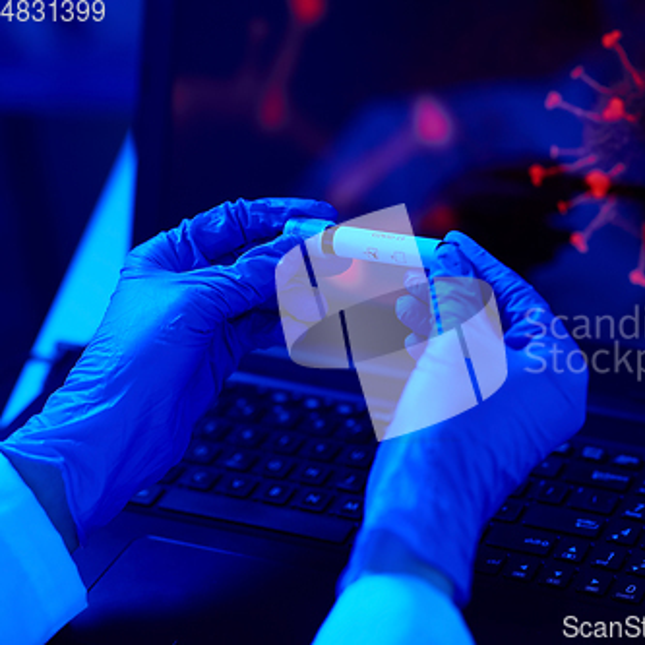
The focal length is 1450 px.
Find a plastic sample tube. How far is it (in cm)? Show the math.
Position in the image: (367, 243)
Opposite edges: (285, 227), (432, 256)
Size in pixels = √((432 - 285)² + (256 - 227)²) = 150 px
True size ≈ 8.0 cm
Distance = focal length · true size / size in pixels = 1450 · 8.0 / 150 = 77.3 cm
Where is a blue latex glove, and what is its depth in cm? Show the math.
Position in the image: (473, 442)
Opposite edges: (411, 570), (523, 283)
Size in pixels = √((523 - 411)² + (570 - 283)²) = 308 px
True size ≈ 14.5 cm
Distance = focal length · true size / size in pixels = 1450 · 14.5 / 308 = 68.3 cm
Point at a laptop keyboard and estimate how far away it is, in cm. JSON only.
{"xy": [533, 527], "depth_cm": 74.5}
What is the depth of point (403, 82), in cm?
83.0
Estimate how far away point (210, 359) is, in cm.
78.0
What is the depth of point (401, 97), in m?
0.833
